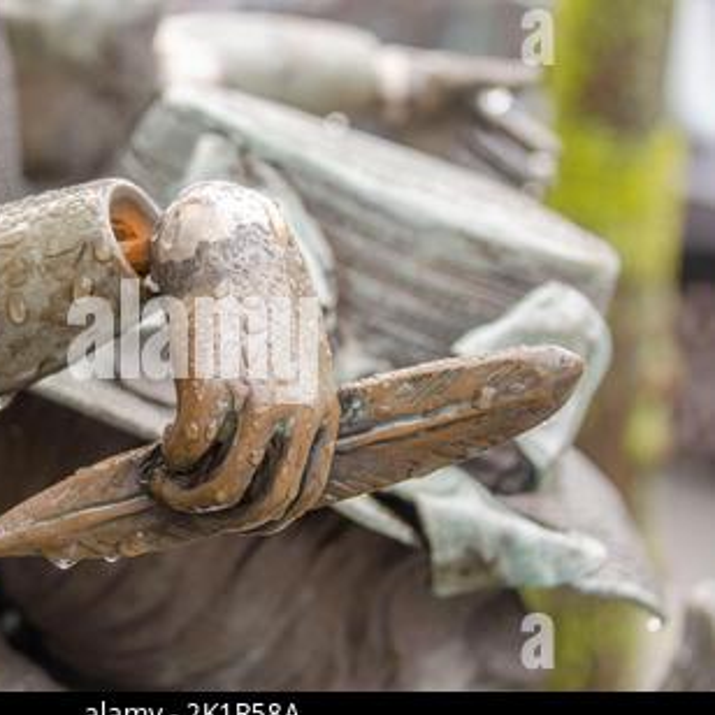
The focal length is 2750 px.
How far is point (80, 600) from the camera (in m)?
0.933
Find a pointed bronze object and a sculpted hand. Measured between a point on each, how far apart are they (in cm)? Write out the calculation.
Pointed bronze object: pixel (365, 458), depth ≈ 72.3 cm
Sculpted hand: pixel (242, 365), depth ≈ 69.6 cm
Difference in the image plane ≈ 4.1 cm
Depth difference = 72.3 - 69.6 = 2.7 cm
Distance = sqrt(difference in the image plane^2 + depth difference^2) = sqrt(4.1^2 + 2.7^2) = 4.9 cm
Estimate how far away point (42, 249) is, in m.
0.725
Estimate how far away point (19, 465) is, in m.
0.918
